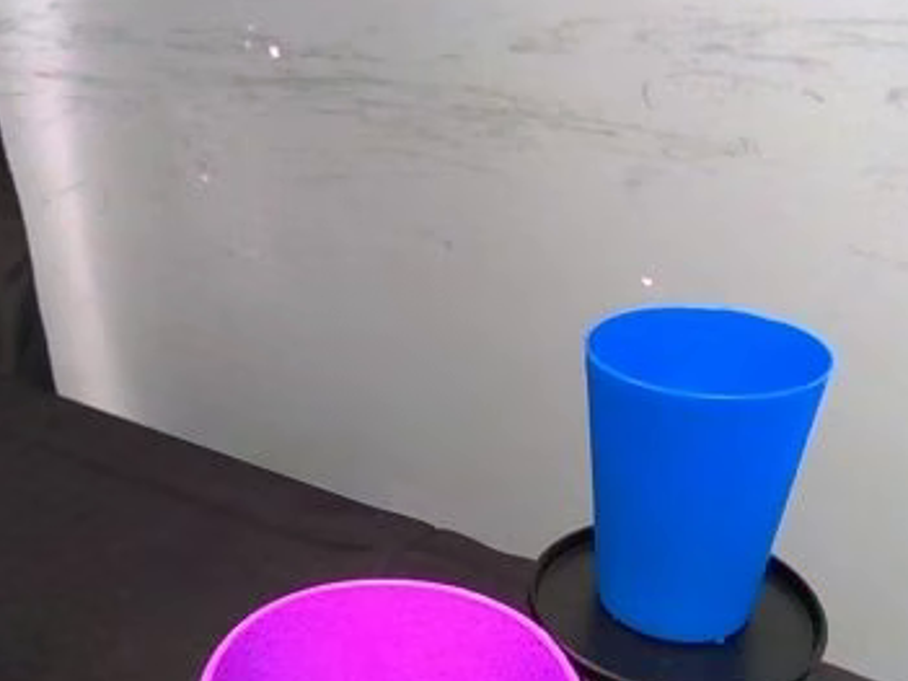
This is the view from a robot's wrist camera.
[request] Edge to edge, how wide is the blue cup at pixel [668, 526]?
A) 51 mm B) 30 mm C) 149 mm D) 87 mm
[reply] A
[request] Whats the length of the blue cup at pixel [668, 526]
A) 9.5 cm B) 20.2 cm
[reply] A
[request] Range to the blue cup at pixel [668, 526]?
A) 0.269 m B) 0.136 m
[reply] A
